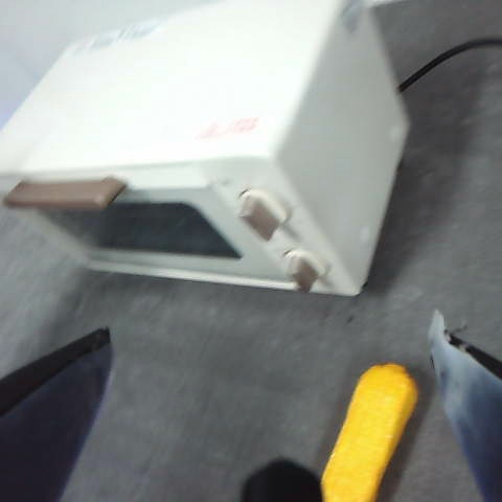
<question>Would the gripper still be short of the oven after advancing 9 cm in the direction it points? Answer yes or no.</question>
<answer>Yes</answer>
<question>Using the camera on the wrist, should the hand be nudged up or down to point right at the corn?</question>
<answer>down</answer>
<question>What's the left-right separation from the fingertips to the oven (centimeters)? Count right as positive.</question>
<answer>-4.7</answer>
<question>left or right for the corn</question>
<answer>right</answer>
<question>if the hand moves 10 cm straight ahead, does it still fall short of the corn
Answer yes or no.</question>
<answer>Yes</answer>
